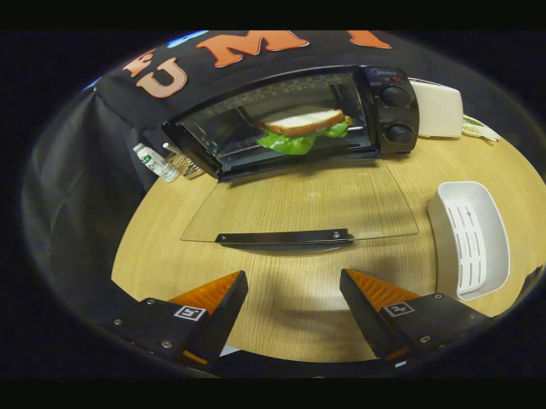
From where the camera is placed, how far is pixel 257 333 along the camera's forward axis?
0.572ft

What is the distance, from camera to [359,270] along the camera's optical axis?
17.5cm

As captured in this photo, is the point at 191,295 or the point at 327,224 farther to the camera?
the point at 327,224

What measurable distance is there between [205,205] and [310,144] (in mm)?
254

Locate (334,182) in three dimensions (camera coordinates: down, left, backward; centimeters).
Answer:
(-3.8, -9.0, -26.2)

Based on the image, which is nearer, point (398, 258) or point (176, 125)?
point (398, 258)

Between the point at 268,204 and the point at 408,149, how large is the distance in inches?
9.41

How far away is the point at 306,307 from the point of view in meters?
0.174

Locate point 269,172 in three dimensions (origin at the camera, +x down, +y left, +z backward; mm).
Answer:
(-68, 7, -337)

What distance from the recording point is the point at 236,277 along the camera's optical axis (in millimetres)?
137

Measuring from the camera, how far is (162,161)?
1.639ft

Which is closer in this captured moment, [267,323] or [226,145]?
[267,323]

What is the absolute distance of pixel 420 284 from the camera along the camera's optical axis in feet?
0.430

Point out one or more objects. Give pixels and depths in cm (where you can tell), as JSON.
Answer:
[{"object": "white box-like appliance", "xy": [439, 109]}, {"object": "black handle", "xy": [285, 237], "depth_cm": 22.6}, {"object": "white slotted tray", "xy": [470, 238]}, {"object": "round wooden table", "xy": [292, 318], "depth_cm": 17.2}, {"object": "small bottle", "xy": [154, 163], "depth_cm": 47.8}, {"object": "black toaster oven", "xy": [389, 113], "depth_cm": 16.9}]

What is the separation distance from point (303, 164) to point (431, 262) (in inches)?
9.50

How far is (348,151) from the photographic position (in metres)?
0.252

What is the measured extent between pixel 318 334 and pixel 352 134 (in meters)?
0.309

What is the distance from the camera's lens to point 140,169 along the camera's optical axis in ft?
2.908
